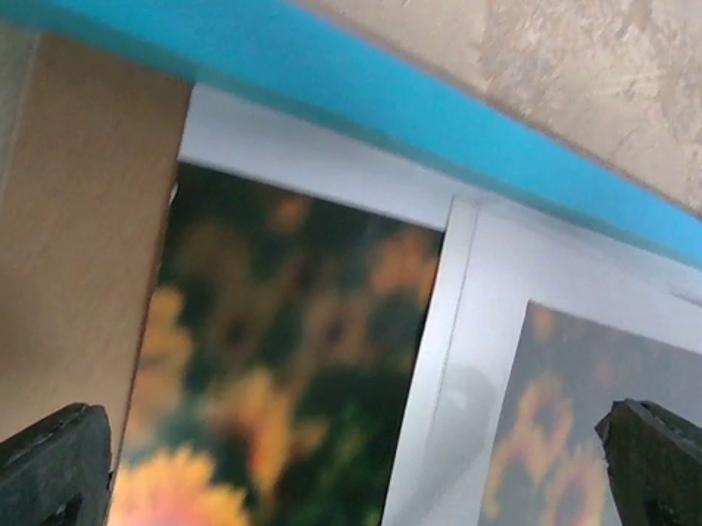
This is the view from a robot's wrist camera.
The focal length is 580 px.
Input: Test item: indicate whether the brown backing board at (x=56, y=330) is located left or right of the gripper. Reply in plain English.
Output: Relative to the gripper, the brown backing board is on the left.
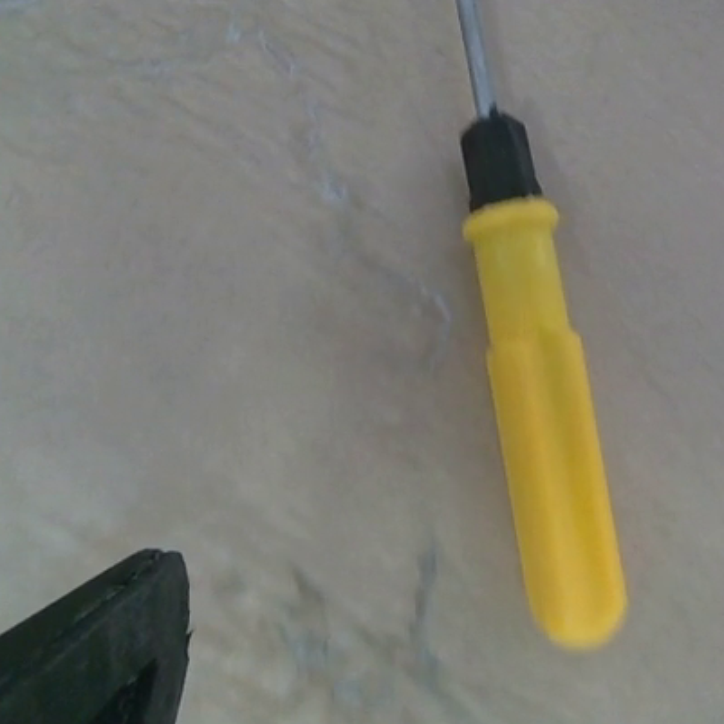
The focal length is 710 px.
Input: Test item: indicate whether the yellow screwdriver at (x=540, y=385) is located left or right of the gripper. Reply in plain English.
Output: Relative to the gripper, the yellow screwdriver is on the right.
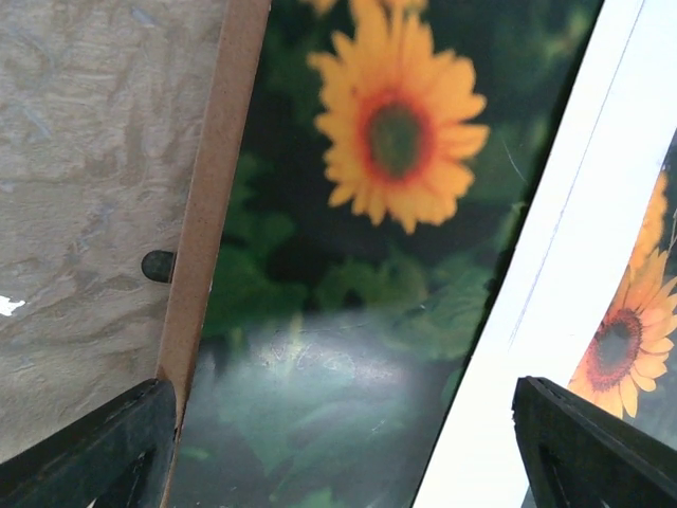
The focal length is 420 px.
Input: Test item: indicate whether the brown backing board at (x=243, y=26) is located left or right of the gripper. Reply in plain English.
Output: Relative to the gripper, the brown backing board is on the left.
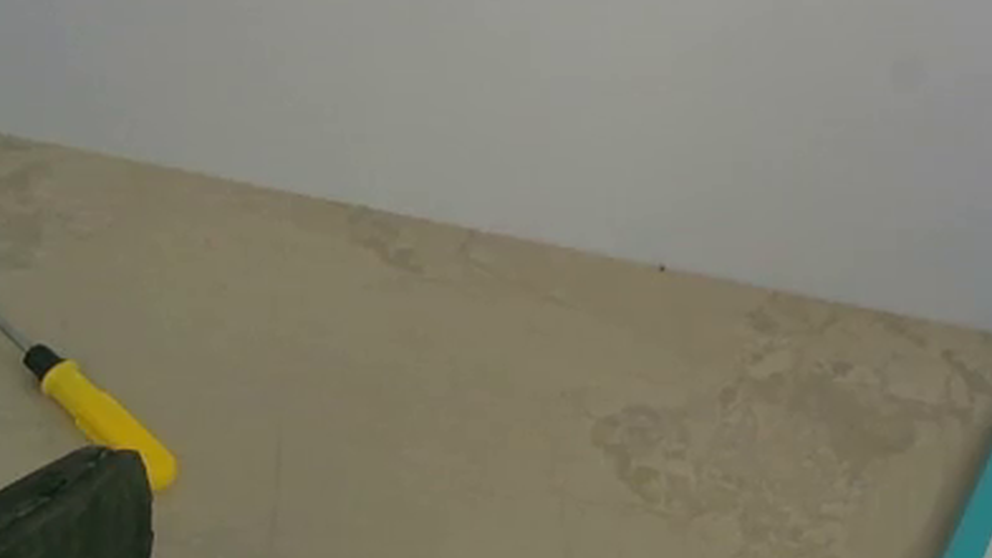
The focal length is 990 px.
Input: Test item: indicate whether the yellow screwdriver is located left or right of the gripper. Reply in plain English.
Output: Relative to the gripper, the yellow screwdriver is on the left.
